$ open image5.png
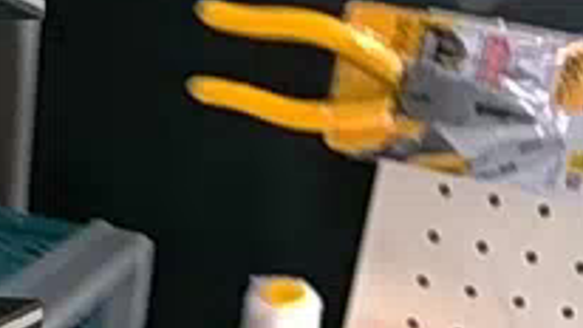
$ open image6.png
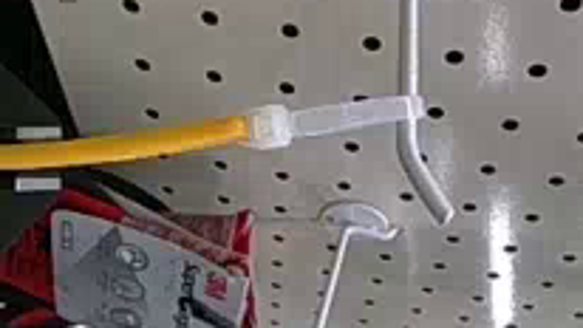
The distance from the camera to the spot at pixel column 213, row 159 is 29 cm.
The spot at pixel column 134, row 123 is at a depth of 28 cm.
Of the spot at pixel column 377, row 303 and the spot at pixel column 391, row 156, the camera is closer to the spot at pixel column 391, row 156.
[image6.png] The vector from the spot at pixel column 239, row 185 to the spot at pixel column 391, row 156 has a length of 8 cm.
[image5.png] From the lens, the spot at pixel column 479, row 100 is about 26 cm away.
